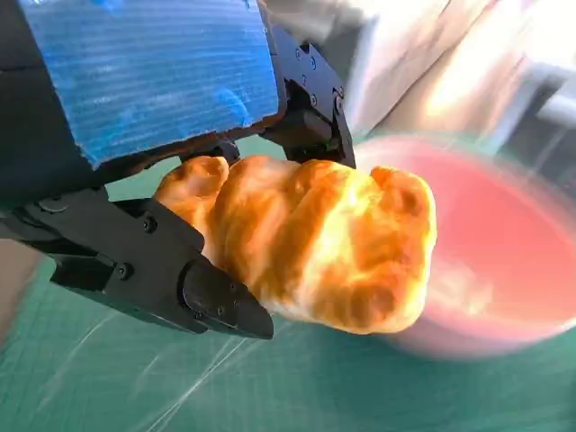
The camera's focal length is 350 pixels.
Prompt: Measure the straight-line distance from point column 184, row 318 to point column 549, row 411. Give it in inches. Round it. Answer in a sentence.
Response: The distance of point column 184, row 318 from point column 549, row 411 is about 12 in.

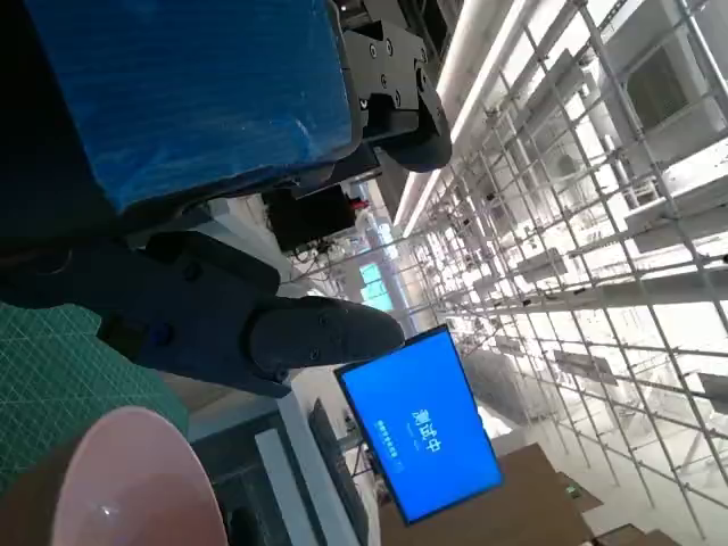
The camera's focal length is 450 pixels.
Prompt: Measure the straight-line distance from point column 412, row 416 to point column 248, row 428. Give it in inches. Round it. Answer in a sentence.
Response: The distance of point column 412, row 416 from point column 248, row 428 is about 20 in.

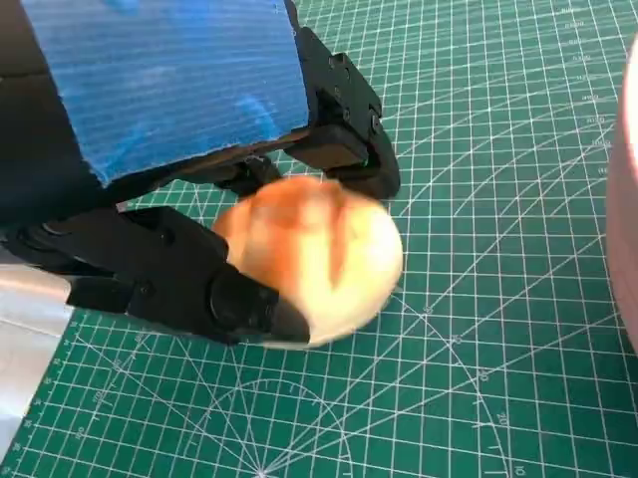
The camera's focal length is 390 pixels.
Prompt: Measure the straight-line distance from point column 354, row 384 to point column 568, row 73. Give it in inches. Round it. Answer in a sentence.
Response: The distance of point column 354, row 384 from point column 568, row 73 is about 8 in.

